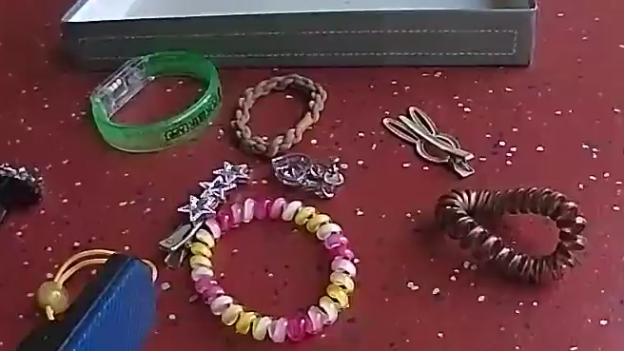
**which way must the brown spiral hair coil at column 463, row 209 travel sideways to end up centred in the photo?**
left

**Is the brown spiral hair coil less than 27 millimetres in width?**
nope

